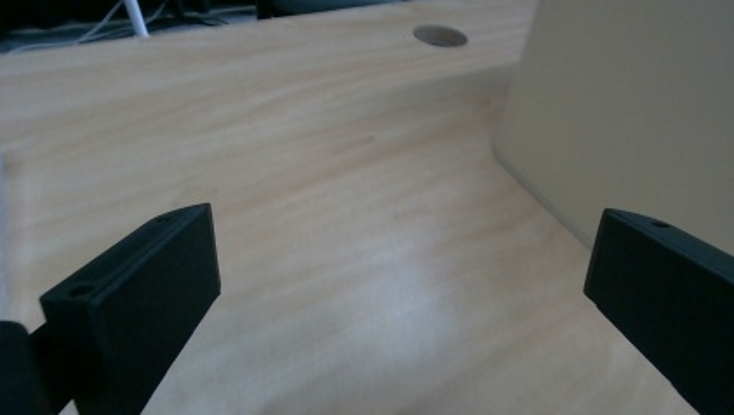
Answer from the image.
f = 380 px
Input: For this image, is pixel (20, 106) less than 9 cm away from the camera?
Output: No.
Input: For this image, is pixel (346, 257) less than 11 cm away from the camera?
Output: No.
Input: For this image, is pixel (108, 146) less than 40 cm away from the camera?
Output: Yes.
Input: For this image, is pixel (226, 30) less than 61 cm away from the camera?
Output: Yes.
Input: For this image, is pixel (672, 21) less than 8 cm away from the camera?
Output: No.
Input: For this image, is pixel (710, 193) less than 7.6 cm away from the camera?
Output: No.
